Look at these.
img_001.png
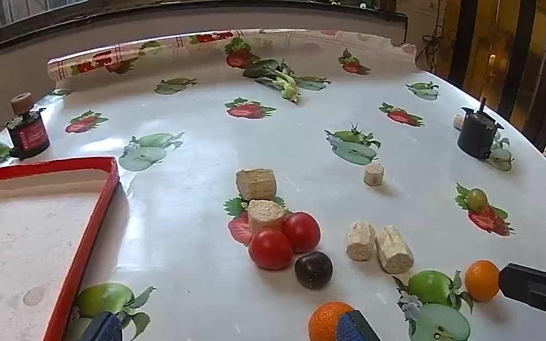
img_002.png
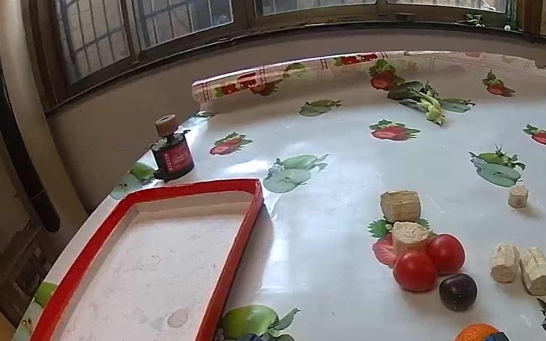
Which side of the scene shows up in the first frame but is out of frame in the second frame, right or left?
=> Right
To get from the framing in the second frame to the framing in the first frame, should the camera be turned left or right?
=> Right
